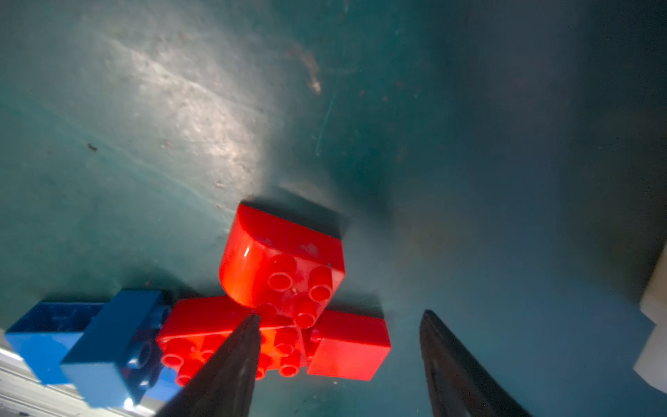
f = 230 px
If the blue brick at pixel 112,365 must end up exactly halfway across the photo, which way does it travel, left or right?
=> right
The red lego at pixel 281,265 is not as close as the blue brick at pixel 112,365 to which side edge of the photo, left or right?
=> left
